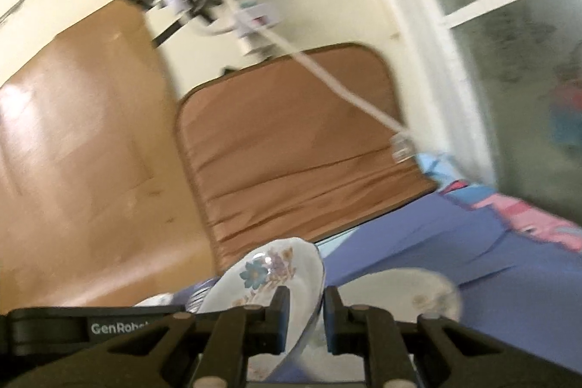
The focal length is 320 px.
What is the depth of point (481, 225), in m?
0.267
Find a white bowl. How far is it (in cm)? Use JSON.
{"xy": [291, 262], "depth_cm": 18.3}
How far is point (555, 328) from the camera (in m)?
0.139
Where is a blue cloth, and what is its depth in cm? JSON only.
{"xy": [539, 297], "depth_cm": 16.6}
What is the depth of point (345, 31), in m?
0.483
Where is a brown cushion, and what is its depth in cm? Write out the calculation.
Position in the image: (281, 159)
Edge pixels: (191, 184), (378, 122)
Apparent span = √((378 − 191)² + (184 − 122)²) = 197 px
True span ≈ 32.6 cm
Depth = focal length × true span / apparent span = 320 × 32.6 / 197 = 53.0 cm
